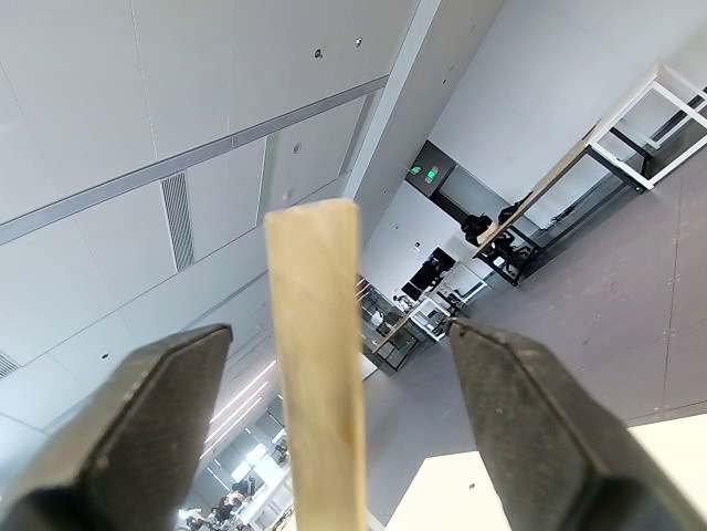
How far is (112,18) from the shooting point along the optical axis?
1.20m

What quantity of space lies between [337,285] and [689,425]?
46.0cm

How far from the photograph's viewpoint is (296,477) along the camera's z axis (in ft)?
0.33

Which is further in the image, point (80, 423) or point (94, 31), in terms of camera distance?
point (94, 31)

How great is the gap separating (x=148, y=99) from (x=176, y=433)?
189.9 cm

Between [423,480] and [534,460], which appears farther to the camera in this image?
[423,480]

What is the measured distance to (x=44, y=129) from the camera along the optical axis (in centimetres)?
128.9

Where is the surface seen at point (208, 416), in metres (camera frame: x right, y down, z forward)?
(-0.037, 0.032, 0.087)

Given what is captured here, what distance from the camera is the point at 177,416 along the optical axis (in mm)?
69

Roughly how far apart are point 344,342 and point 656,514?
6.7 centimetres

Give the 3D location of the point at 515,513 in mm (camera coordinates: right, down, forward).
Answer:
(33, 45, 67)

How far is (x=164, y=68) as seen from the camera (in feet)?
4.79

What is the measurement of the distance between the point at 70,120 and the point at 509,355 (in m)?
1.85

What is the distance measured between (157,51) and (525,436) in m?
1.88

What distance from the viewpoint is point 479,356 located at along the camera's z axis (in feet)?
0.27

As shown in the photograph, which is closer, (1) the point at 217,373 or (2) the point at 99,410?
(2) the point at 99,410

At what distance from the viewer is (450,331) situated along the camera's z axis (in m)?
0.10

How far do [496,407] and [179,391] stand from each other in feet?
0.22

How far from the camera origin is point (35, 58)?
1.11m

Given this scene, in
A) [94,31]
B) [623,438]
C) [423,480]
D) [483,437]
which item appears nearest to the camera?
[623,438]

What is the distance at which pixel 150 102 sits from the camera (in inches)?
59.92

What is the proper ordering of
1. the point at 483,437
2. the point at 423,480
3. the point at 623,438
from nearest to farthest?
the point at 623,438 → the point at 483,437 → the point at 423,480

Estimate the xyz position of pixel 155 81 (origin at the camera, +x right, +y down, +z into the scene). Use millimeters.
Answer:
(-852, -925, 1470)
